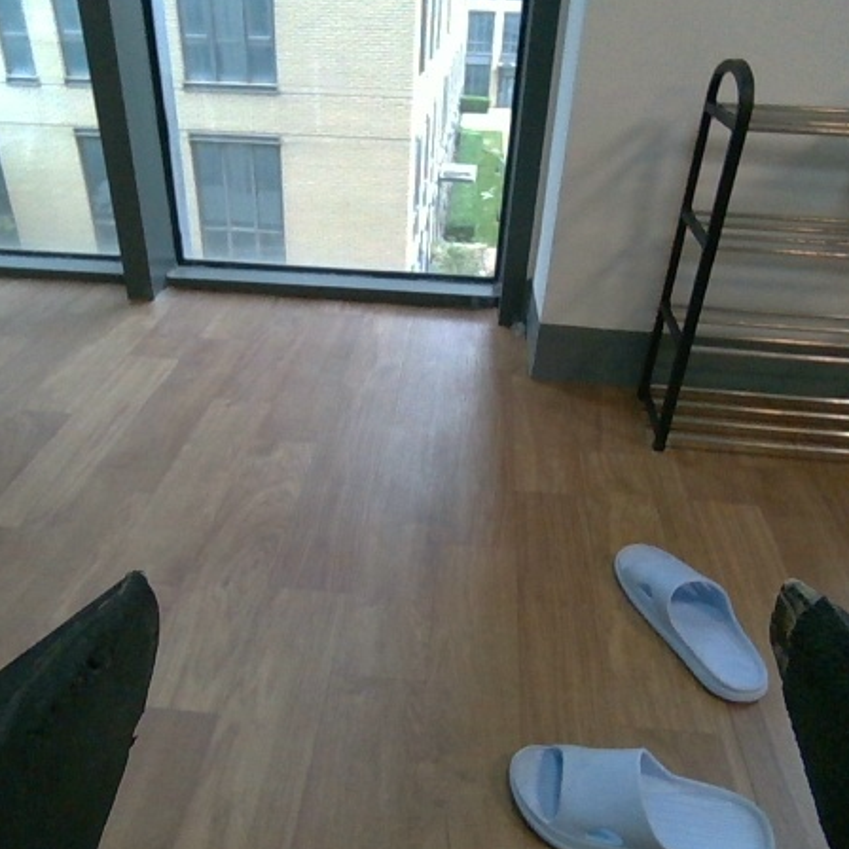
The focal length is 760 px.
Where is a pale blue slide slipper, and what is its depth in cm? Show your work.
Position in the image: (686, 609)
Opposite edges: (632, 544), (762, 694)
Apparent size = √((762 - 632)² + (694 - 544)²) = 198 px
Real size ≈ 21.1 cm
Distance from the camera = focal length · real size / apparent size = 760 · 21.1 / 198 = 81.0 cm
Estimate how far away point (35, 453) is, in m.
1.085
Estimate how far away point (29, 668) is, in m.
0.078
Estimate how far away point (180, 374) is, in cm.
129.6
